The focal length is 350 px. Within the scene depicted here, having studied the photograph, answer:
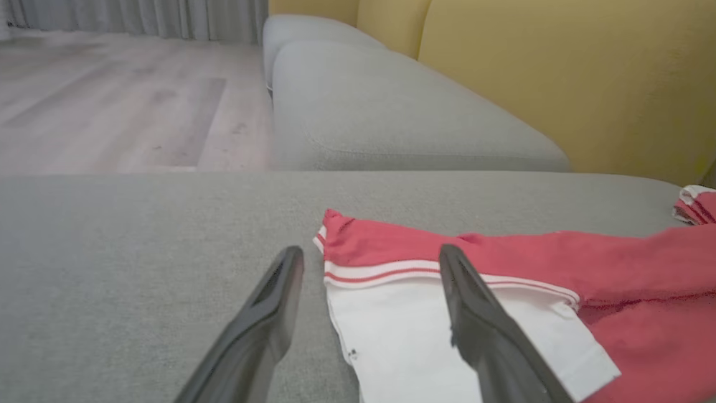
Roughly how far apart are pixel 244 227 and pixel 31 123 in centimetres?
154.2

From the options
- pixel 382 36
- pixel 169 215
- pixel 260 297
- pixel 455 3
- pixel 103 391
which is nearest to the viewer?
pixel 260 297

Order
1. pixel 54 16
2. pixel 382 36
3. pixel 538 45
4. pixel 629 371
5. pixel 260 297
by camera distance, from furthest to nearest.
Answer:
pixel 54 16 → pixel 382 36 → pixel 538 45 → pixel 629 371 → pixel 260 297

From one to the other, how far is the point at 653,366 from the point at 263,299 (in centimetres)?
24.3

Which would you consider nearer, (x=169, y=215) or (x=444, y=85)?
(x=169, y=215)

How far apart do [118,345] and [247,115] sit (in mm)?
1588

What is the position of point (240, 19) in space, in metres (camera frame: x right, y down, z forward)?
(-1.022, -1.584, 3.184)

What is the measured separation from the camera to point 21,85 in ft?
5.374

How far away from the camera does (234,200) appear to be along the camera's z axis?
320 millimetres

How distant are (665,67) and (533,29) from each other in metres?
0.371

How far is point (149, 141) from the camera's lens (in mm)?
1289

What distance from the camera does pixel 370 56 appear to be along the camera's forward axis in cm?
117.3

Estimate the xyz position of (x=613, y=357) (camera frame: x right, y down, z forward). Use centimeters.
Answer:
(15.3, 9.3, 19.4)

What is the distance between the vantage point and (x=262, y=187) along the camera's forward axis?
352 millimetres

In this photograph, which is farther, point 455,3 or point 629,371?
point 455,3

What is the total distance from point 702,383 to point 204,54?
3.011 meters

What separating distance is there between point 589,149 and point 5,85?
232.8cm

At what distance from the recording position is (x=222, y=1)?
308.5cm

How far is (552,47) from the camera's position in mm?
824

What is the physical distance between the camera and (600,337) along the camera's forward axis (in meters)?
0.206

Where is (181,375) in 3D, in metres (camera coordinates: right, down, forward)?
(-0.088, 0.087, 0.170)

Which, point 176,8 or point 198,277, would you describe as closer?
point 198,277

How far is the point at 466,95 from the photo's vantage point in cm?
92.1
